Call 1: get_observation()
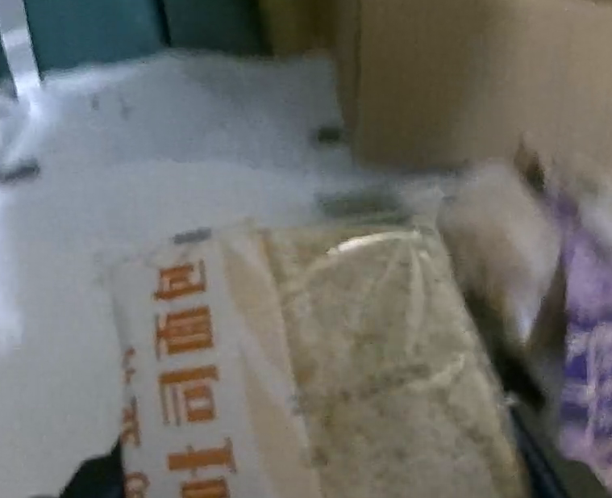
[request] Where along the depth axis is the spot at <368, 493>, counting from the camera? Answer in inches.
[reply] 3 inches.
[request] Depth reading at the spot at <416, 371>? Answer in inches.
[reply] 4 inches.
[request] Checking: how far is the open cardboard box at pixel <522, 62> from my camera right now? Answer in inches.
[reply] 10 inches.
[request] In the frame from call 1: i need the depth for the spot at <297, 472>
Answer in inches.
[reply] 3 inches.
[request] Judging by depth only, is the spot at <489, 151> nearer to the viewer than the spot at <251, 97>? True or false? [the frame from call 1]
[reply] True.
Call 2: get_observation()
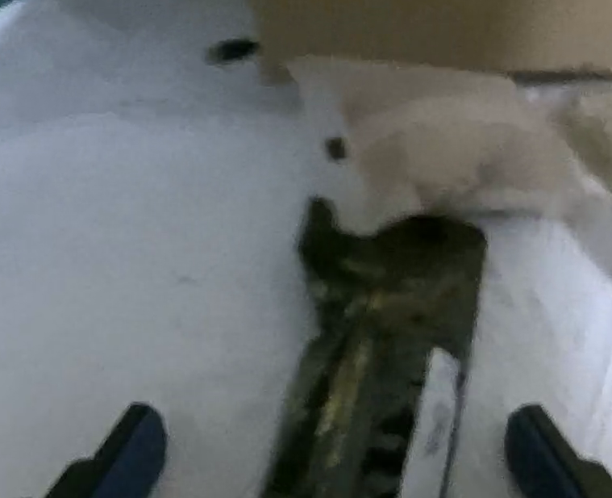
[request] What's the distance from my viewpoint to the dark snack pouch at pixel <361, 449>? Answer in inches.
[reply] 4 inches.
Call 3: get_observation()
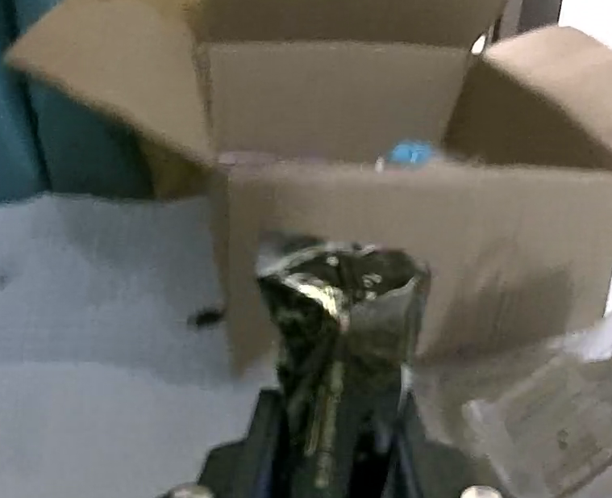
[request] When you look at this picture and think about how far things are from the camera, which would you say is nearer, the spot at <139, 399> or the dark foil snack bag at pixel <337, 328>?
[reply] The dark foil snack bag at pixel <337, 328>.
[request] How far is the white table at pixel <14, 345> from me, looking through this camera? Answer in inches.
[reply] 11 inches.
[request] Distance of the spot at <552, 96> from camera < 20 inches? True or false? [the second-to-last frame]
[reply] True.
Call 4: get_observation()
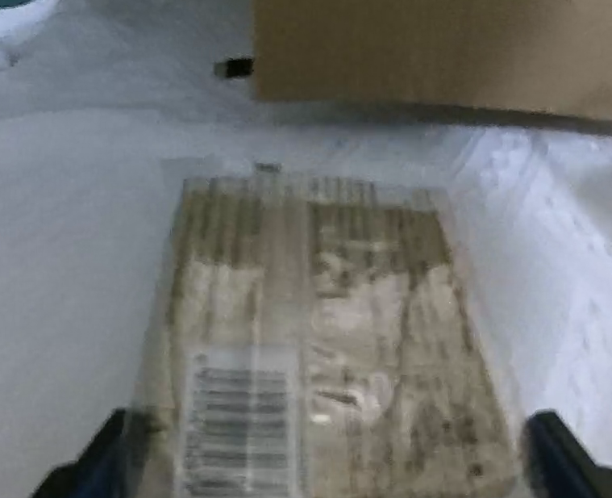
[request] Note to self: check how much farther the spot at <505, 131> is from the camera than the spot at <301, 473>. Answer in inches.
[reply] 5 inches.
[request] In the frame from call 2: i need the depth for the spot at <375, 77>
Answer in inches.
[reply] 6 inches.
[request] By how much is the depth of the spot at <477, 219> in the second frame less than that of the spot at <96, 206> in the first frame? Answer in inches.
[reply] 5 inches.
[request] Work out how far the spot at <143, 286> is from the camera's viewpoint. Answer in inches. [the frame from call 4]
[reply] 6 inches.
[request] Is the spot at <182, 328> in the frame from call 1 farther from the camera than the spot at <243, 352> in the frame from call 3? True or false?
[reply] False.
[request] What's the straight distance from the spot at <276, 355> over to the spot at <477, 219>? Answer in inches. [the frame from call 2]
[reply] 3 inches.
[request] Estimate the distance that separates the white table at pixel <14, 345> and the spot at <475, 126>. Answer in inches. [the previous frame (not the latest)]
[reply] 17 inches.
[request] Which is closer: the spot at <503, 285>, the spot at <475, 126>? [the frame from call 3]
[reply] The spot at <503, 285>.
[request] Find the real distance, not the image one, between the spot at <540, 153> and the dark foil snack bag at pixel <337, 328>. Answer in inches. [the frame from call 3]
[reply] 13 inches.
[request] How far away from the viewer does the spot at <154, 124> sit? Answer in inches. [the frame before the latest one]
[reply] 8 inches.
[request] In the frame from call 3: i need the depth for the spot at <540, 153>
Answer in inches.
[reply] 15 inches.
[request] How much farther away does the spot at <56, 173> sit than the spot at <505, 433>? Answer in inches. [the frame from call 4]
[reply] 4 inches.
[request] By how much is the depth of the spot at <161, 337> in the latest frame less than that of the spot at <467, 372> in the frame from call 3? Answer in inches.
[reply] 6 inches.
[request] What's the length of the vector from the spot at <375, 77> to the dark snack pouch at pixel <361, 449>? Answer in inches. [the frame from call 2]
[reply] 4 inches.
